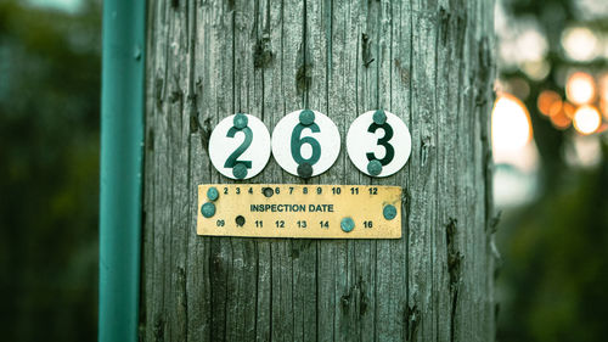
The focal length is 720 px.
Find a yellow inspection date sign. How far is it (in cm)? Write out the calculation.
Position in the image: (299, 211)
Edges: (197, 211), (399, 213)
Size in the image = sqrt((399 - 197)^2 + (213 - 211)^2) = 202 px
Real size ≈ 14.4 cm
Depth = focal length * real size / size in the image = 720 * 14.4 / 202 = 51.3 cm
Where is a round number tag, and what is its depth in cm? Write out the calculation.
Position in the image: (305, 143)
Edges: (272, 143), (339, 144)
Size in the image = sqrt((339 - 272)^2 + (144 - 143)^2) = 67 px
Real size ≈ 4.8 cm
Depth = focal length * real size / size in the image = 720 * 4.8 / 67 = 51.6 cm
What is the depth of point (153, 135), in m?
0.558
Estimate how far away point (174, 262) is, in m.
0.537
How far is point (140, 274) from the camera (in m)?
0.570
